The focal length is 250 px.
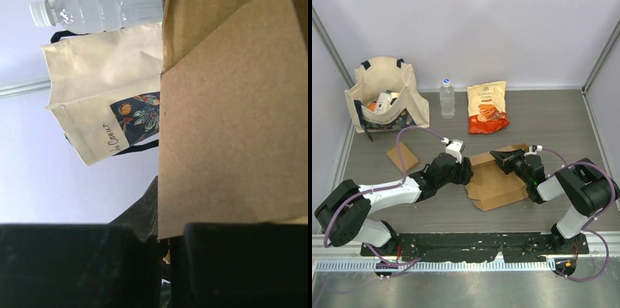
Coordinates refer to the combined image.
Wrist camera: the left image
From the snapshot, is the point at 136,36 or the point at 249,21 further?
the point at 136,36

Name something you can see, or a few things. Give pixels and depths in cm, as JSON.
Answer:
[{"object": "box", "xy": [241, 128], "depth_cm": 6.9}]

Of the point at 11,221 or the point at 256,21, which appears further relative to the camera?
the point at 11,221

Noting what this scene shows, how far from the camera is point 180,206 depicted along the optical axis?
82mm

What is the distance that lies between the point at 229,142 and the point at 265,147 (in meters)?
0.01

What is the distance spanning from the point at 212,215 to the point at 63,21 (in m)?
0.37

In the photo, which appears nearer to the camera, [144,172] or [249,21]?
[249,21]

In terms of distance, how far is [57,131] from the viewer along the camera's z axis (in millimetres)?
846

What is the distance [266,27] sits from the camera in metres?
0.07

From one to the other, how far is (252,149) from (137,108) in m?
0.48

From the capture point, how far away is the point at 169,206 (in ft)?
0.28

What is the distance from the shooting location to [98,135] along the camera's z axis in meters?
0.53

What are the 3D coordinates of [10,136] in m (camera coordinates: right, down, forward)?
(-0.467, -0.057, 0.845)

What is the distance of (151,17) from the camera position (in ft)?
1.19

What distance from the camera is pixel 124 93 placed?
0.50m

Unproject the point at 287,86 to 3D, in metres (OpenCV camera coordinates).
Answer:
(0.033, -0.017, 0.059)

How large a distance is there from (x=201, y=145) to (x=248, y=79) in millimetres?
24

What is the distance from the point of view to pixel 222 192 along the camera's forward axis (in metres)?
0.07
